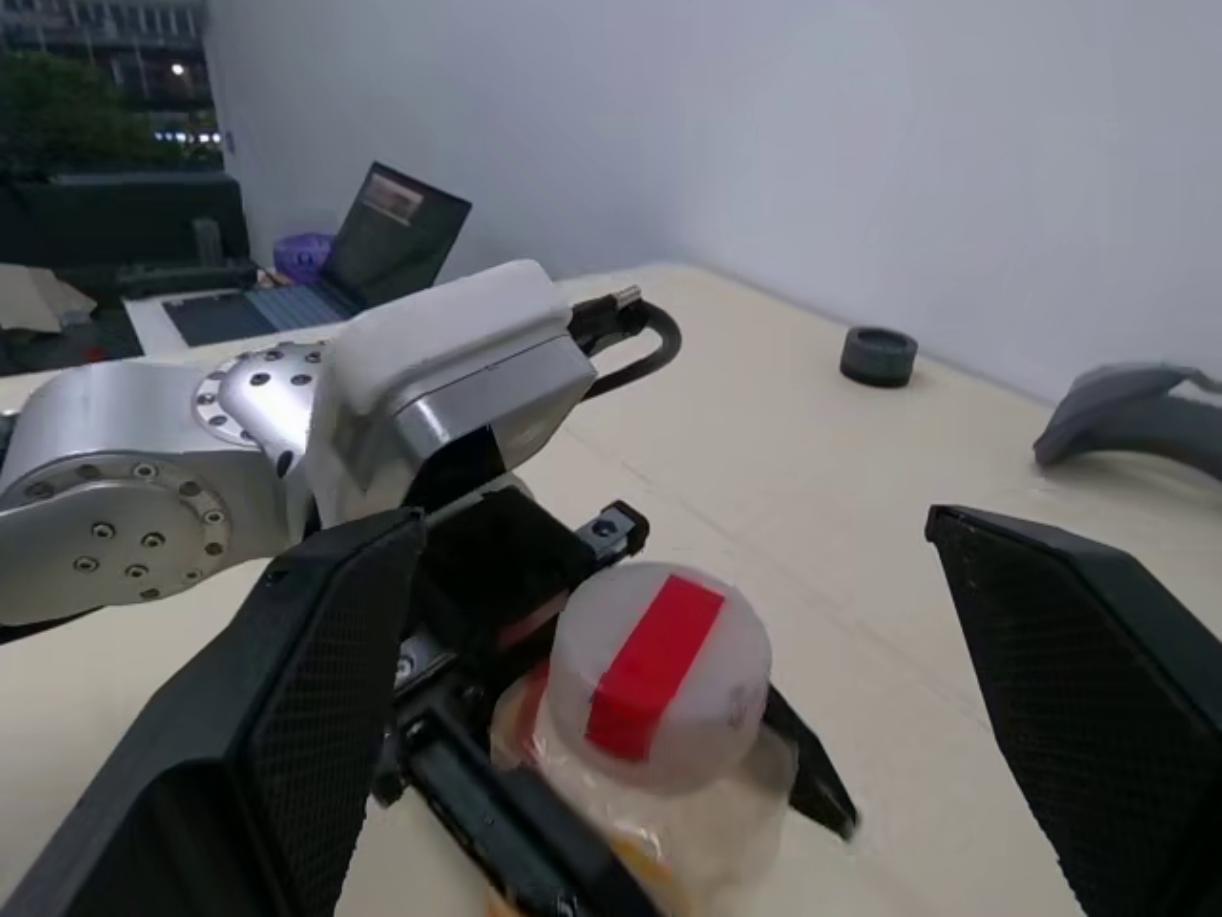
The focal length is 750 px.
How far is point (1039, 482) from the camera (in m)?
0.510
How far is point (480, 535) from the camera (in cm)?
17.8
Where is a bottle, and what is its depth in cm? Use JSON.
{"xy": [638, 717], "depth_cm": 12.2}
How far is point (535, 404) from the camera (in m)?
0.125
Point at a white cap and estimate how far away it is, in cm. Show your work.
Pixel: (659, 677)
Edges: (552, 655), (765, 698)
Span in pixels = sqrt((765 - 552)^2 + (698 - 655)^2) = 217 px
True span: about 3.8 cm
Distance from the camera = focal length * true span / span in pixels = 750 * 3.8 / 217 = 13.1 cm
